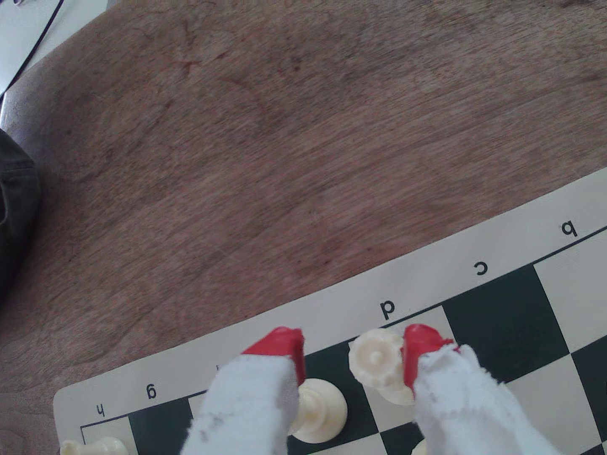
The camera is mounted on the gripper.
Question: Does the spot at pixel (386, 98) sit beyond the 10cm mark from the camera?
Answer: yes

